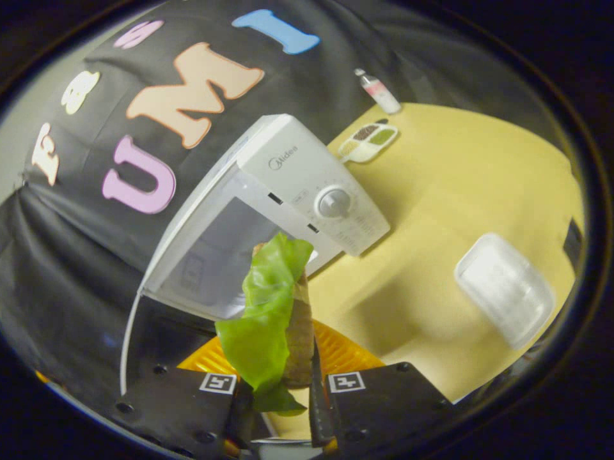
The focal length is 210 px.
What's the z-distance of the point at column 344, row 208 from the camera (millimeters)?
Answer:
249mm.
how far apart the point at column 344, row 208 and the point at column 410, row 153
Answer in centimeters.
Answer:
31.8cm.
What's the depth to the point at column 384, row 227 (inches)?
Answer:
11.8in.
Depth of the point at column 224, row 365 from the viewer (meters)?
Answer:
0.070m.
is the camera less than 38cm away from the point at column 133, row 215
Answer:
No.
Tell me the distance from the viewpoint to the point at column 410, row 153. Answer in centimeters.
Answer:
41.4cm.
